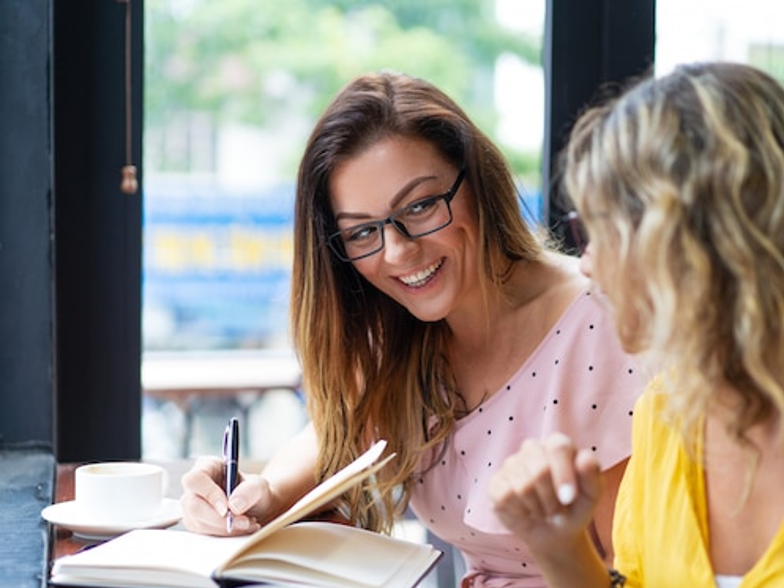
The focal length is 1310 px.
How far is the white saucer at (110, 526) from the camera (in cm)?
159.4
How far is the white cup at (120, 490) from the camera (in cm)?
160.8
